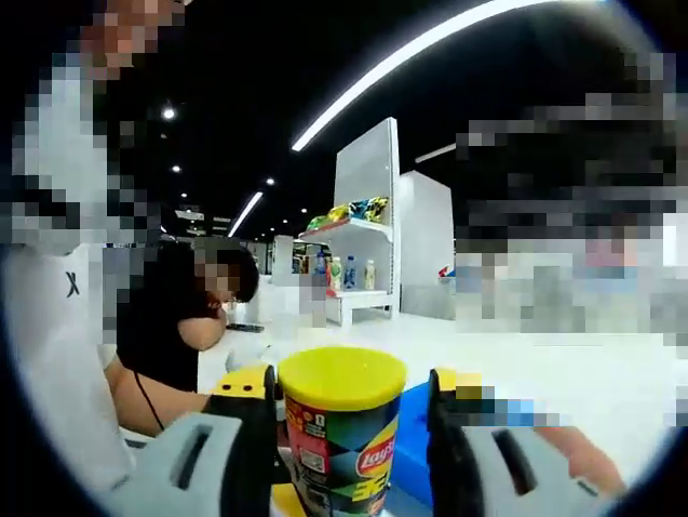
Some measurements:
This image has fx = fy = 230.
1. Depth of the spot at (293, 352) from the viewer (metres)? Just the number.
0.673
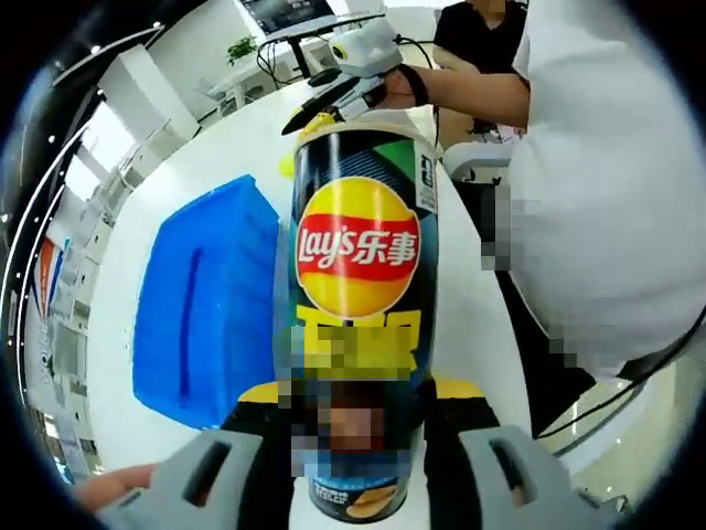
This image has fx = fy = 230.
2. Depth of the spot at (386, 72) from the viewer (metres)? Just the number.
0.207
